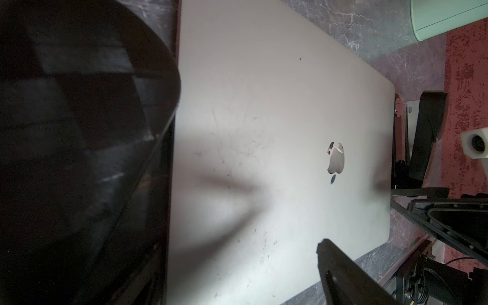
> The apple logo closer than 7 centimetres to the fingertips?
No.
